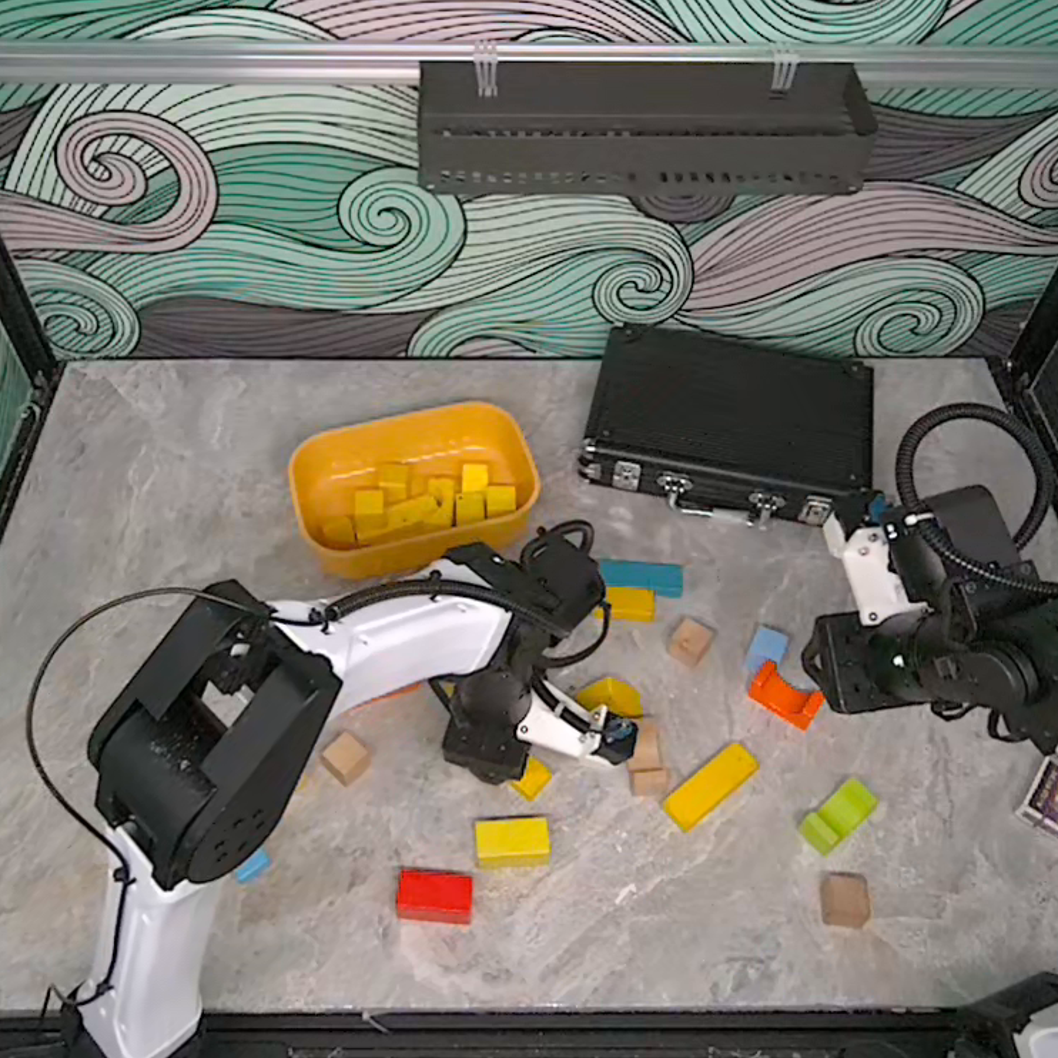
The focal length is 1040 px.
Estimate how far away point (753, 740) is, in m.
0.931
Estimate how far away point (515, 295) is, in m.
1.211
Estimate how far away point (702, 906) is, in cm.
84.9
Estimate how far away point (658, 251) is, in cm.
117.2
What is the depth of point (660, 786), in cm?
89.1
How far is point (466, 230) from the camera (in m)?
1.149
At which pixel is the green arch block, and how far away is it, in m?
(850, 809), 0.876 m
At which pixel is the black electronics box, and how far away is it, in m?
(682, 418), 1.121 m
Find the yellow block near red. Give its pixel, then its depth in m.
(501, 843), 0.840 m
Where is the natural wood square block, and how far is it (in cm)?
(689, 640), 97.3 cm
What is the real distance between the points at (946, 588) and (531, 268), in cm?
68.4
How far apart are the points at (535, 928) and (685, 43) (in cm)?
79.1
